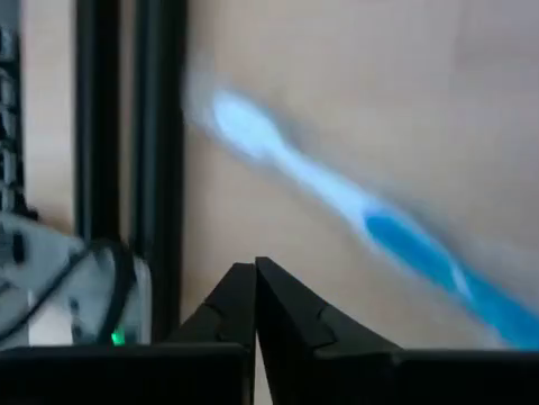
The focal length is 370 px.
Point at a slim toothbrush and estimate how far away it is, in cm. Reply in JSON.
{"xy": [238, 119], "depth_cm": 17.4}
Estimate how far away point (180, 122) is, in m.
0.20
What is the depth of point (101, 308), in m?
0.22
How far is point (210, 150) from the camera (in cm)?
18.7
